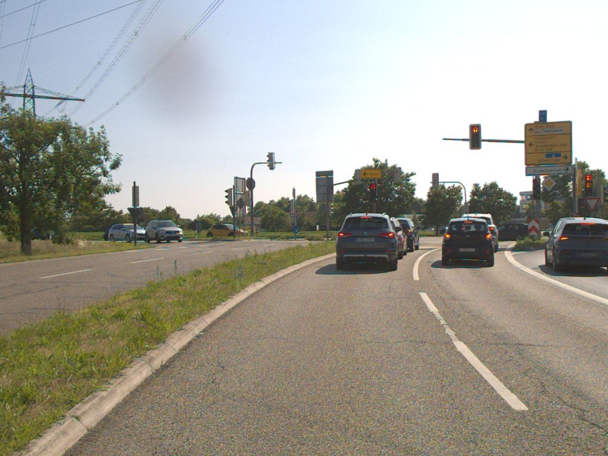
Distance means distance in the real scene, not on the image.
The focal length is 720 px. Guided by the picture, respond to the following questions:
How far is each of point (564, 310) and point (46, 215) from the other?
828 inches

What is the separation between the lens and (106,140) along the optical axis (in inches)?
1221

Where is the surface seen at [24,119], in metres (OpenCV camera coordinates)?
(-11.39, -4.24, 29.53)

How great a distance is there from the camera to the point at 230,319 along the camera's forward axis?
1057 cm

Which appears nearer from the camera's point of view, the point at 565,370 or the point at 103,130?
the point at 565,370

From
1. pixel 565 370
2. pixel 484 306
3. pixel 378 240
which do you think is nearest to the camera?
pixel 565 370

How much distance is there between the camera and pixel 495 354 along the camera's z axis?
809 centimetres

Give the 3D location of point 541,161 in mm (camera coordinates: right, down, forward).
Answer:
(13072, -3499, 39659)

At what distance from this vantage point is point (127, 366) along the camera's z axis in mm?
6744

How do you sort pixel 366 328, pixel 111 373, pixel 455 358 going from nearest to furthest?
pixel 111 373, pixel 455 358, pixel 366 328

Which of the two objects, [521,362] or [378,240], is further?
[378,240]

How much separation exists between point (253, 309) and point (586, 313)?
5358mm

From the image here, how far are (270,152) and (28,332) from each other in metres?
50.7

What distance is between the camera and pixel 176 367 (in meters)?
7.13

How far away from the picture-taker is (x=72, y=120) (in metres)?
29.0

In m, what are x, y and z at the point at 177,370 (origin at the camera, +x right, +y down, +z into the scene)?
(-1.23, 1.32, 7.08)

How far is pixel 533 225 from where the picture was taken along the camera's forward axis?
35.5 metres

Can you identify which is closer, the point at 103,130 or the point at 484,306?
the point at 484,306

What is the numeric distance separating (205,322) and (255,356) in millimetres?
2298

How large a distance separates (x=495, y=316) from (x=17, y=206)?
2451 centimetres

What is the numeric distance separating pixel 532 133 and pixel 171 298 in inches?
1284

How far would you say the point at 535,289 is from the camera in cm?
1534

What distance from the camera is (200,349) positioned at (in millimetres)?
8165
